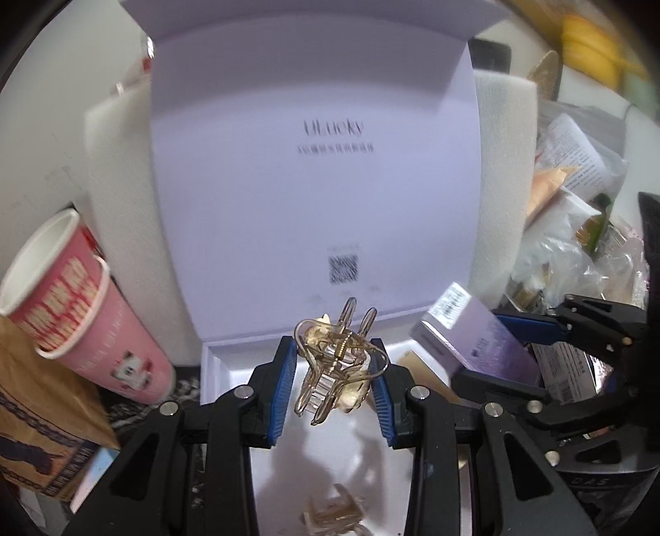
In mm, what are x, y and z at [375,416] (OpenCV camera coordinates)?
(40, 117, 191)

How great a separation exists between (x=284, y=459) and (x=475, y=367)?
160 mm

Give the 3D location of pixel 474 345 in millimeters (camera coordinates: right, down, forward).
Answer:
(79, 36, 118)

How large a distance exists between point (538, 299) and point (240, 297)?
0.893 feet

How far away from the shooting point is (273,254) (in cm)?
15.5

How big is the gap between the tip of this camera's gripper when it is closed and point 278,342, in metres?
0.071

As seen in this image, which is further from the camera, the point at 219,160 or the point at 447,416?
the point at 219,160

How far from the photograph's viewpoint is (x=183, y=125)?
0.360 feet

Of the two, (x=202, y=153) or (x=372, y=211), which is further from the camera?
(x=372, y=211)

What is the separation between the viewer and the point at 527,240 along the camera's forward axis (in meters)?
0.205

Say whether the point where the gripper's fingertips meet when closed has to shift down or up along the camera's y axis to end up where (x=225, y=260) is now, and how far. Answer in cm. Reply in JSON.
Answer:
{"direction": "up", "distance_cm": 4.7}

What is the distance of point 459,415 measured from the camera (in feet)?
0.221

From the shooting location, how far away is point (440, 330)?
0.120 m

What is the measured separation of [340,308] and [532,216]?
223mm

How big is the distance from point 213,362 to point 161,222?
0.367 feet

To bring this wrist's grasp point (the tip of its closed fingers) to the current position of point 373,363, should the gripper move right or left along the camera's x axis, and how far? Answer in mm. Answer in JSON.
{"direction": "right", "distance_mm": 19}

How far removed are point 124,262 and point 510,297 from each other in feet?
1.154

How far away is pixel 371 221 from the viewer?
0.517 feet

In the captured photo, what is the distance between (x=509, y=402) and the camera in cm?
8.5

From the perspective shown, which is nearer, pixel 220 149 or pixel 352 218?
pixel 220 149

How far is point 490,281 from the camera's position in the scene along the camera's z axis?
209 mm

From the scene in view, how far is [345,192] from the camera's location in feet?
0.480

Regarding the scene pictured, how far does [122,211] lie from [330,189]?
141 millimetres

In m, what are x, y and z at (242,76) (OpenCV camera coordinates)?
(-0.049, -0.117, 0.105)

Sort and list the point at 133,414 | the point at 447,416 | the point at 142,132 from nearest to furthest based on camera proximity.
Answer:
the point at 447,416 < the point at 142,132 < the point at 133,414

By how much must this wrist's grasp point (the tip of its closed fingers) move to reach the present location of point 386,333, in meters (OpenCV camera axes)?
(0.051, 0.013, 0.084)

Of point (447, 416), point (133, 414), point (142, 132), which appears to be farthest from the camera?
point (133, 414)
